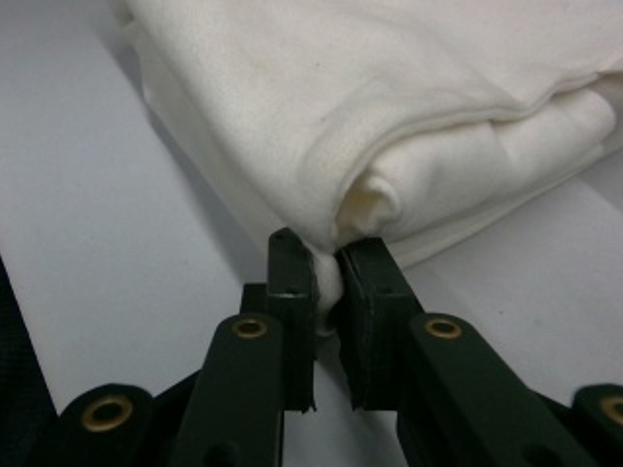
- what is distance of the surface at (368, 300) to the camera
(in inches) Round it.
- around 3 in
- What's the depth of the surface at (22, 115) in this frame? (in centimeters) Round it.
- around 15 cm
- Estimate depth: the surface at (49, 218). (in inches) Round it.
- around 5 in
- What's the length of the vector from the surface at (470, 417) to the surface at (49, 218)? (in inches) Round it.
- around 5 in
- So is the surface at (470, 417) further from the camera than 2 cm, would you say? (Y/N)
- Y
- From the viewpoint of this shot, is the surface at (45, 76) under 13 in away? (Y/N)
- Y
